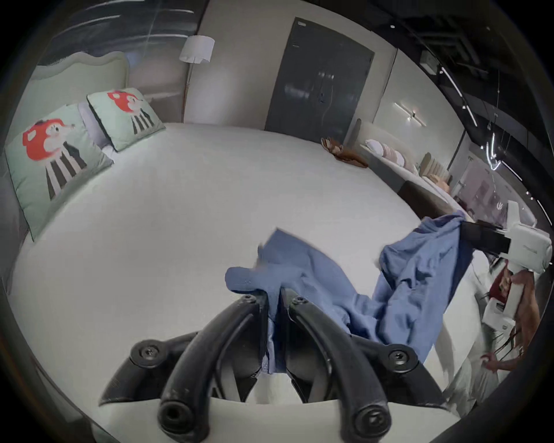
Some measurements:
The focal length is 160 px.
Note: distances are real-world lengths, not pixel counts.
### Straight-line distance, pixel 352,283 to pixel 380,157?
252.5 cm

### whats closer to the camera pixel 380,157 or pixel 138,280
pixel 138,280

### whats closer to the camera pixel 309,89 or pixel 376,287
pixel 376,287

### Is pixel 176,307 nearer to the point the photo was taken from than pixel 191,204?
yes

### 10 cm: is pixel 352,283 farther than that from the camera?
yes

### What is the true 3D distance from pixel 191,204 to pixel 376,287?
42.1 cm

